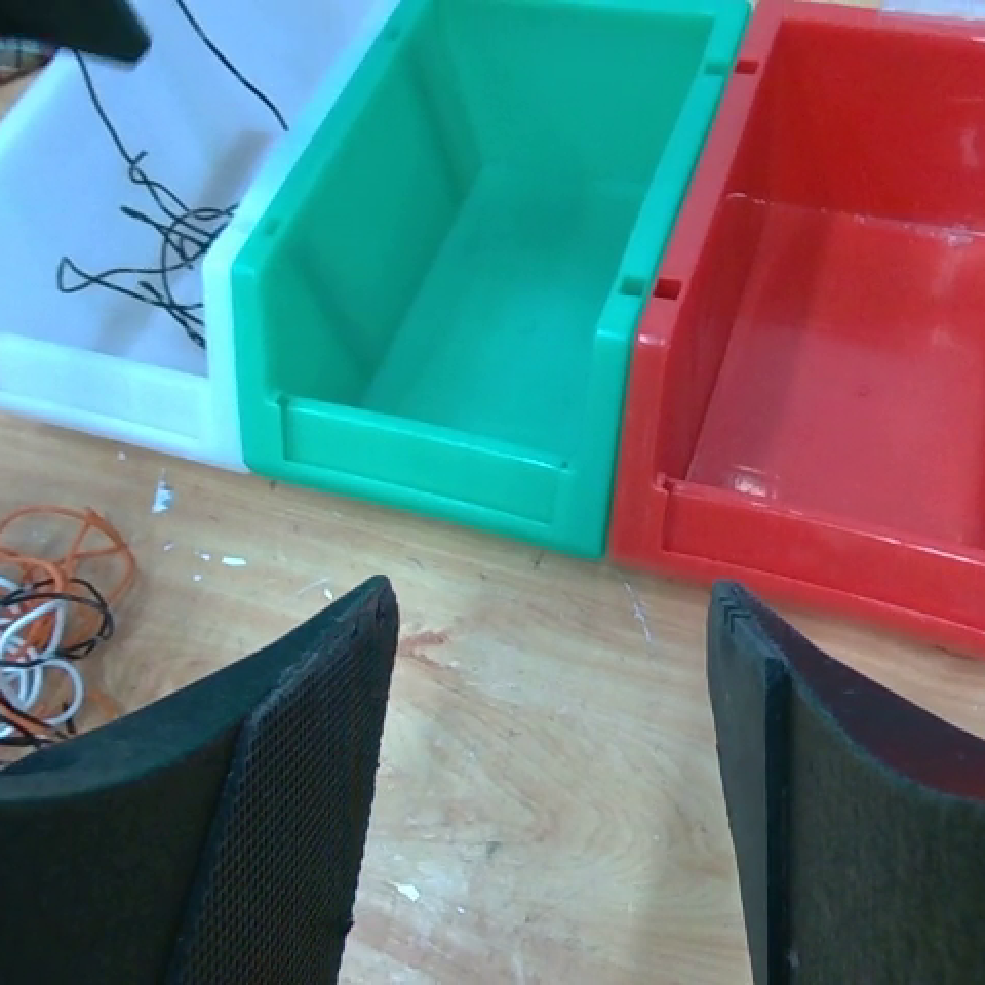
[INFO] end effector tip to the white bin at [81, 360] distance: 8.8 in
